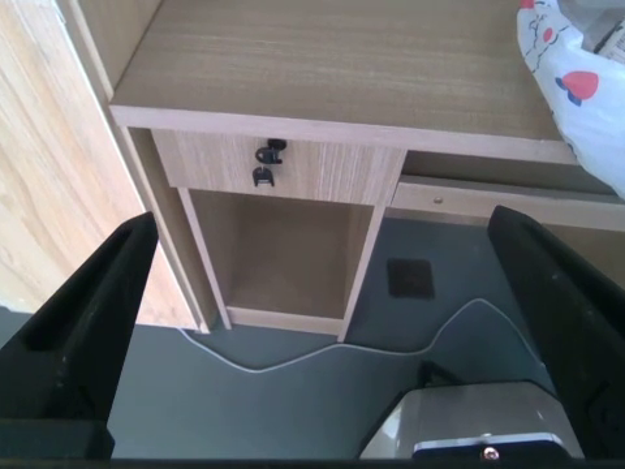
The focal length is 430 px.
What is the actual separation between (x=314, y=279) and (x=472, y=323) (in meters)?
0.42

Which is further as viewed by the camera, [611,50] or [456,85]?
[456,85]

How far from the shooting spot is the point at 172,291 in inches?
31.49

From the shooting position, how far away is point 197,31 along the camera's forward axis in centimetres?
51.0

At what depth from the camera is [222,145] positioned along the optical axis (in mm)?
492

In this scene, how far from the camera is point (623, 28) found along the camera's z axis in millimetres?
399

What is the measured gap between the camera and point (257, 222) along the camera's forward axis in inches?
41.18

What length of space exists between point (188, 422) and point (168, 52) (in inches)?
30.28

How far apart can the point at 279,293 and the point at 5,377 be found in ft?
2.99

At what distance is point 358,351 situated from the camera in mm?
1031

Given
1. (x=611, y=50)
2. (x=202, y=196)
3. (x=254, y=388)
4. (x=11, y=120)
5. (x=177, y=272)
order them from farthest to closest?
(x=254, y=388) > (x=177, y=272) > (x=202, y=196) > (x=11, y=120) > (x=611, y=50)

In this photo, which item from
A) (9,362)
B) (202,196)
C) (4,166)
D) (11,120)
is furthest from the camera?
(202,196)

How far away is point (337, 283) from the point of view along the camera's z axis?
99.8cm

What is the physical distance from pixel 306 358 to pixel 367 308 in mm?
205

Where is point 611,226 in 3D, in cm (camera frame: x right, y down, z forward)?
(37.9, -1.0, 57.2)

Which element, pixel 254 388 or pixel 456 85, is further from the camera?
pixel 254 388

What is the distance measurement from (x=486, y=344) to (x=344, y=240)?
424 millimetres

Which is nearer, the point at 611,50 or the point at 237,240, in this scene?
the point at 611,50

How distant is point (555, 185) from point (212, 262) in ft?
1.78

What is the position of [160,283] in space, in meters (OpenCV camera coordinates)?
(-0.282, 0.092, 0.776)

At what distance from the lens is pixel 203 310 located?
3.036 feet

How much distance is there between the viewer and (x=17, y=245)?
0.70 meters

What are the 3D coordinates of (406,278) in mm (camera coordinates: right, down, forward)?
(247, 118, 1148)
